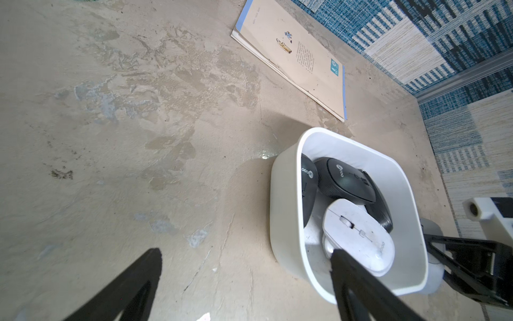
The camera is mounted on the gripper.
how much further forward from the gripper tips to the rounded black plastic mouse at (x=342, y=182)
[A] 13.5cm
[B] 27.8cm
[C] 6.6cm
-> [A]
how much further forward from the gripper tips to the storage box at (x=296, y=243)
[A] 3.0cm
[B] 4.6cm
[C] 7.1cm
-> [B]
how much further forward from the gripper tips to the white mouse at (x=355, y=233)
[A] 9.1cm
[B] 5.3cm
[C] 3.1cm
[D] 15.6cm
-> [A]
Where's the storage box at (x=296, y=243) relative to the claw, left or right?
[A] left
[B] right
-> [B]
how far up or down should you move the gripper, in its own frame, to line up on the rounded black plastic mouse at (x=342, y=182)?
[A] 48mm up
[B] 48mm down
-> [B]
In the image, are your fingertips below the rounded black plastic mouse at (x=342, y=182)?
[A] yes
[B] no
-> [A]
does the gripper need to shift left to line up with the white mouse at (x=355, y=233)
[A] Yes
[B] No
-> [B]
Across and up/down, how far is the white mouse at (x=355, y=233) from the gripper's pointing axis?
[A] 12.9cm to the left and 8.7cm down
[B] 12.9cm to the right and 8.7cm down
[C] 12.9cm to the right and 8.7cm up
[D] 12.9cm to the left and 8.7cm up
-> [B]
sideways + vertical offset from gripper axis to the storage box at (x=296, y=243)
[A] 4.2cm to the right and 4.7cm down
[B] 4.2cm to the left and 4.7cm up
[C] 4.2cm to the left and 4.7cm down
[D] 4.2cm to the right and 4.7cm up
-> [A]
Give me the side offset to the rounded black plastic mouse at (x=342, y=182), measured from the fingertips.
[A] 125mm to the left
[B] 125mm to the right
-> [B]
